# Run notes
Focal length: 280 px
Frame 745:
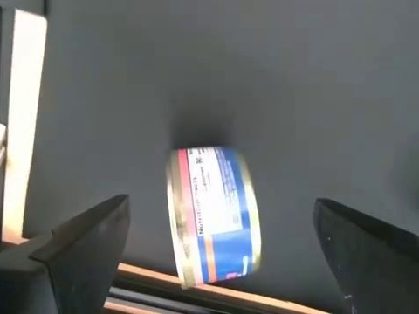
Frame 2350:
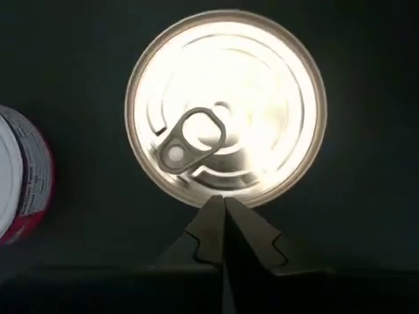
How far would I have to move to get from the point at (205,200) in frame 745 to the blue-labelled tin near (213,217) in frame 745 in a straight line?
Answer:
They're about 1.0 cm apart.
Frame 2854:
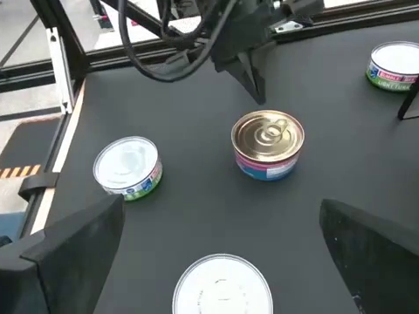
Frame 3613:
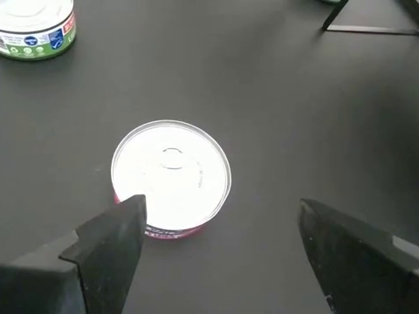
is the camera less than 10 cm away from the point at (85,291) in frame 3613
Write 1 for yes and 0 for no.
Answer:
1
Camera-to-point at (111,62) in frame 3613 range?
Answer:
Depth: 27.6 cm.
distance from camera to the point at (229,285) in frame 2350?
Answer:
Somewhere near 15.7 cm.
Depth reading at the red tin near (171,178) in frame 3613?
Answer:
The camera is 19.9 cm from the red tin near (171,178) in frame 3613.
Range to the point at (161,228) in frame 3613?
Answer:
The point at (161,228) in frame 3613 sits about 17.8 cm away.
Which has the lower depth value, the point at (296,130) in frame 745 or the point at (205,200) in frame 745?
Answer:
The point at (205,200) in frame 745.
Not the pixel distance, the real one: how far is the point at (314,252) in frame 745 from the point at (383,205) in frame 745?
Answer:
Looks like 7.2 cm.
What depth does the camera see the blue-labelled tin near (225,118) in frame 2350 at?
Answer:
14.3 cm.
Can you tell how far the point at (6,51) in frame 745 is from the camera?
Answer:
Depth: 18.0 cm.
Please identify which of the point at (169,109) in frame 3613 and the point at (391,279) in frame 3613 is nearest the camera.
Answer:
The point at (391,279) in frame 3613 is closer.
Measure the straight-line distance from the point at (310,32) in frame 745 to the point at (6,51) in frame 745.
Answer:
It comes to 19.9 cm.
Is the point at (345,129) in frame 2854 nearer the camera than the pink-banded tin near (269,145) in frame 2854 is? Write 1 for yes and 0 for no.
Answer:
0
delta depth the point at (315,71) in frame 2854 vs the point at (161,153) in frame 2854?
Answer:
About 7.3 cm.
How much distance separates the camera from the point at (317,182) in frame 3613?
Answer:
Looks like 27.3 cm.
